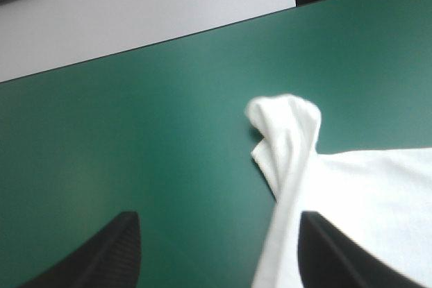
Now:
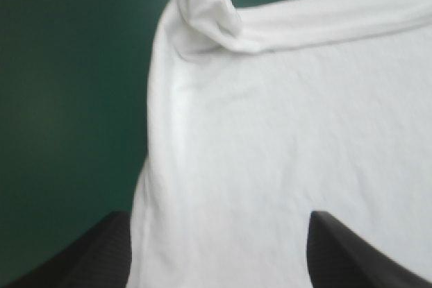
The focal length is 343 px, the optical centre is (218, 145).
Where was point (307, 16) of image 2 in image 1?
[336, 176]
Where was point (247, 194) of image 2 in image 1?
out of view
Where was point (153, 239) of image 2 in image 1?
out of view
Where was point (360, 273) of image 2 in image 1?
on the gripper
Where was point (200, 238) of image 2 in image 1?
out of view
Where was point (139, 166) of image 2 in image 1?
out of view
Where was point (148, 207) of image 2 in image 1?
out of view
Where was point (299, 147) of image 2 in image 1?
out of view
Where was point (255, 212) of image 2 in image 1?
out of view
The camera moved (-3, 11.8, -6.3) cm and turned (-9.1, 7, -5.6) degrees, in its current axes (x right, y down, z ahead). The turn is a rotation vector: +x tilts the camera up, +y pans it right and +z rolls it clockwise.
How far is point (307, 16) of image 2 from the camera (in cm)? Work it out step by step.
Same point in image 1: (336, 176)
Lens distortion: small
Corrected for the turn = (336, 176) rotated by (9.1, -7, 5.6) degrees = (290, 130)
Disparity in y = 130 - 16 = 114 px
Pixels from centre = 130 - 145 = -15 px
Depth = (focal length * move down - pixels from centre * move ahead) / disparity = (343 * 11.8 - (-15) * (-6.3)) / 114 = (4047.4 - 94.5) / 114 = 3952.9 / 114 = 34.7 cm
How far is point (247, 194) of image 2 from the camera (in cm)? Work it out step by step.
Same point in image 1: out of view, so can't triangulate
Depth by eye ~ 28.5 cm
